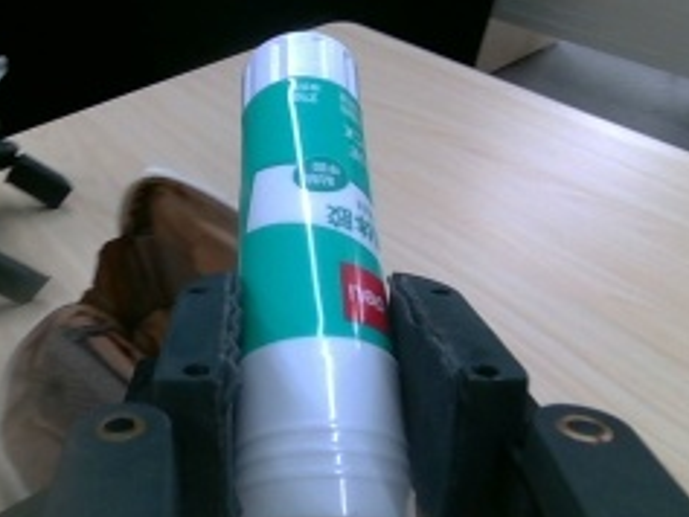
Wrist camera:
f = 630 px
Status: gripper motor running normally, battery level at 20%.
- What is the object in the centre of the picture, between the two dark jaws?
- It is a glue stick.
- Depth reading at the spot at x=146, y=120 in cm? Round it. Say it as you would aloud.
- fifty-two centimetres
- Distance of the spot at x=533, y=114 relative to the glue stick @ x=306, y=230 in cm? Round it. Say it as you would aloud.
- forty-seven centimetres
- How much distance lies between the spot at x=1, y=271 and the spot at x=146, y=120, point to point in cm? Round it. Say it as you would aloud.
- twenty-three centimetres
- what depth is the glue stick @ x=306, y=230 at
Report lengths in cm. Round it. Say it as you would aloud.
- eleven centimetres
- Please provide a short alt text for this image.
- A dark gripper holds a cylindrical item with a green and white label above a light wood-grain surface.
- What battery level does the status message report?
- 20%
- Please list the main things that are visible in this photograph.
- Glue stick, gripper jaws, wooden table, brown crumpled item
